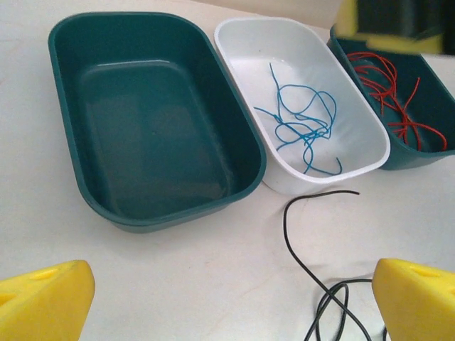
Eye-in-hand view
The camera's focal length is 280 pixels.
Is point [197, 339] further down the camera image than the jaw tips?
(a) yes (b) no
(a)

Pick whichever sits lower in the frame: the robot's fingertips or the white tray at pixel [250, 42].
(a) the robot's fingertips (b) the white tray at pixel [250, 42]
(a)

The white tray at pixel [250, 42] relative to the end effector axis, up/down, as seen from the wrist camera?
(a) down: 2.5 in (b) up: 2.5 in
(b)

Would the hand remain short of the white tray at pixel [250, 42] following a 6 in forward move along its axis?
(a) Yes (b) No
(a)

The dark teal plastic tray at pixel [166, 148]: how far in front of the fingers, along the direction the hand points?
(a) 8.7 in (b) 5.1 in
(a)

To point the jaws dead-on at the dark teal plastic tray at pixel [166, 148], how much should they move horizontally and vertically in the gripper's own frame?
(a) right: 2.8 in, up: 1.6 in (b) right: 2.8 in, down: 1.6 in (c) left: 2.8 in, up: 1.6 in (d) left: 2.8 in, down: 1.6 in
(d)

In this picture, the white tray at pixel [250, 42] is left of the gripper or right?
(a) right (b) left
(a)

